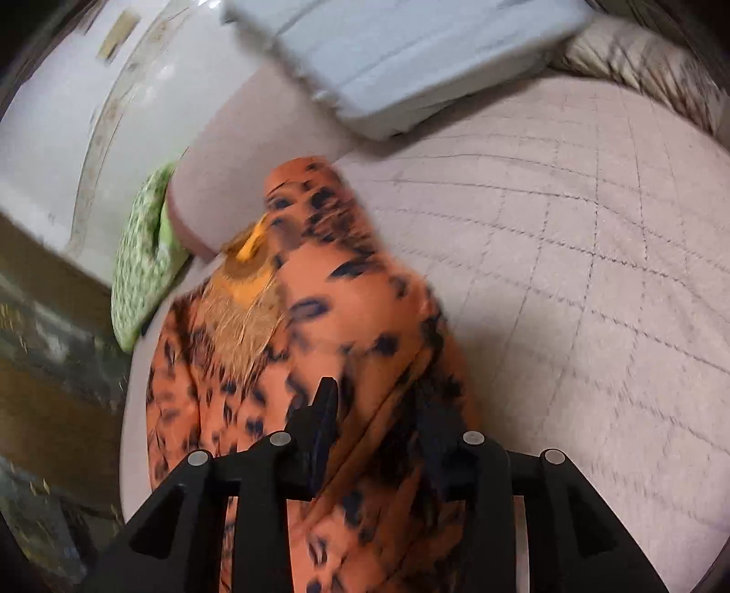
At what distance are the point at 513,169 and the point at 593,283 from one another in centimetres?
10.9

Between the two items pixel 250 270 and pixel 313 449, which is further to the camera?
pixel 250 270

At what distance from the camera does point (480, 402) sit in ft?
0.402

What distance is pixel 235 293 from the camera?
29.9 cm

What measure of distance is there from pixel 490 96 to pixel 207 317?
437mm

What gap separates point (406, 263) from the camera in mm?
191

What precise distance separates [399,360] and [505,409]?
5.8 cm

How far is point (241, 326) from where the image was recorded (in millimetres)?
259

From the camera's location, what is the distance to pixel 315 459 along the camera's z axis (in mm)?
71

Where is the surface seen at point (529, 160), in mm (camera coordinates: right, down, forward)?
(120, -107, 162)

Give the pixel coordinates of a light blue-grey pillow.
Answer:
(402,49)

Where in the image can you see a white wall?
(68, 114)

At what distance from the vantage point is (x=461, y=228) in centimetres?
17.6

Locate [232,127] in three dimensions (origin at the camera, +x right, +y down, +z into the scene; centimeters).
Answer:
(-21.4, -27.7, 33.5)

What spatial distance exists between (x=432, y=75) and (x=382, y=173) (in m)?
0.118

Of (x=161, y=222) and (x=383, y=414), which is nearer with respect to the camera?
(x=383, y=414)

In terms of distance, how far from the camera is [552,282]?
12.3 cm

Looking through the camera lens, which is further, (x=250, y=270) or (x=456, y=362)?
(x=250, y=270)

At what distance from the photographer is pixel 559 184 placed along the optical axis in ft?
0.459
